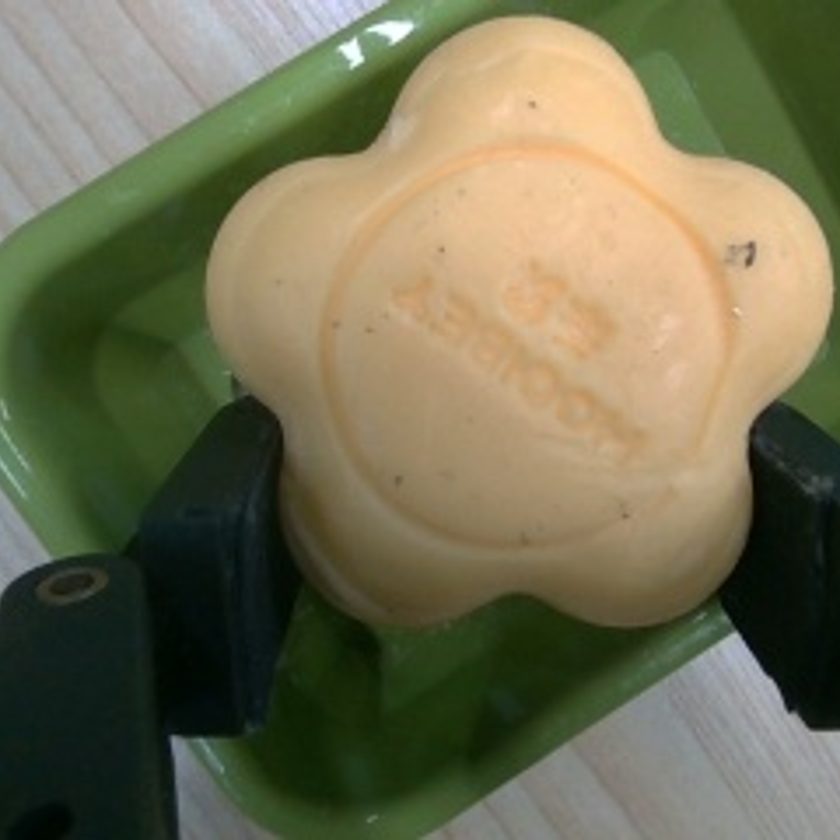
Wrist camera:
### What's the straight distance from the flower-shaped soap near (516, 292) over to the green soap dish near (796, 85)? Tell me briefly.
They're about 6.4 centimetres apart.

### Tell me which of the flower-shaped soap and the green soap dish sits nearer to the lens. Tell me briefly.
I'd say the flower-shaped soap.

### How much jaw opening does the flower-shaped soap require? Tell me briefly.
Looks like 5.7 centimetres.

